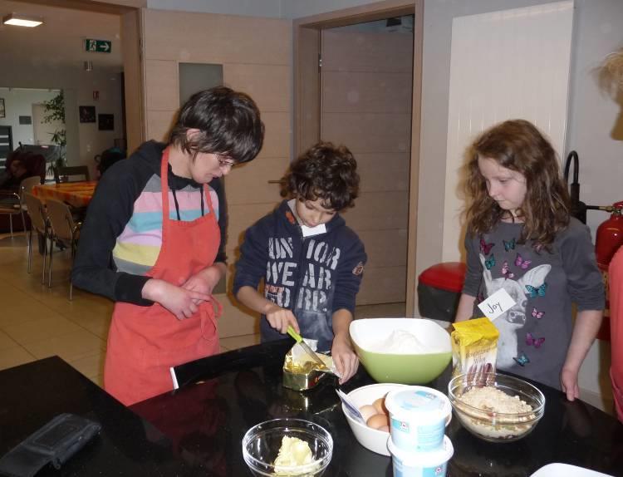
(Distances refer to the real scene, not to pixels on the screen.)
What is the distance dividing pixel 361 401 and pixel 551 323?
70 centimetres

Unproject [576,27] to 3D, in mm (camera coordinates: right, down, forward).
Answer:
(1128, -898, 2482)

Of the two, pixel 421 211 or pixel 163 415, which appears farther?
pixel 421 211

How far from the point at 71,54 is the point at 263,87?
21.7ft

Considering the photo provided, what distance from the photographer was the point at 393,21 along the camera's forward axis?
4.27 m

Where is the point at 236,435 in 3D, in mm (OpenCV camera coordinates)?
(-136, 357, 1054)

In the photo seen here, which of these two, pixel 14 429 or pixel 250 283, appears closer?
pixel 14 429

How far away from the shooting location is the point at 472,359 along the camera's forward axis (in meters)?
1.23

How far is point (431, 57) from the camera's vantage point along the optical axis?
3.07m

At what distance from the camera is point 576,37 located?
250 cm

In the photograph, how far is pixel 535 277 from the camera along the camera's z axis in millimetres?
1573

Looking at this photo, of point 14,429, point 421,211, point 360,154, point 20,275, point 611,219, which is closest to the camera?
point 14,429

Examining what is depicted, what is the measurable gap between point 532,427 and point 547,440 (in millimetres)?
40

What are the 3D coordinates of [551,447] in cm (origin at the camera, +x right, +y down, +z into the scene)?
(43, 37, 104)

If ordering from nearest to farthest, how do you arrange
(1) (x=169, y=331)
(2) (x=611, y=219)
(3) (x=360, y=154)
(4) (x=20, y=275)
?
1. (1) (x=169, y=331)
2. (2) (x=611, y=219)
3. (3) (x=360, y=154)
4. (4) (x=20, y=275)

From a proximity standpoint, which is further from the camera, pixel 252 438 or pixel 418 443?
pixel 252 438

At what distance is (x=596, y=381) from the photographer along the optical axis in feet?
8.73

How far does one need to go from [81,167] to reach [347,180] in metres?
6.70

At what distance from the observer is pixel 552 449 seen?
1033 mm

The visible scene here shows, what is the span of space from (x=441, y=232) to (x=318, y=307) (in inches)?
65.2

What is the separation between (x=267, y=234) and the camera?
172cm

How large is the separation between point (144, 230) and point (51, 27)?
6196 mm

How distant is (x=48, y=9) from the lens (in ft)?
18.3
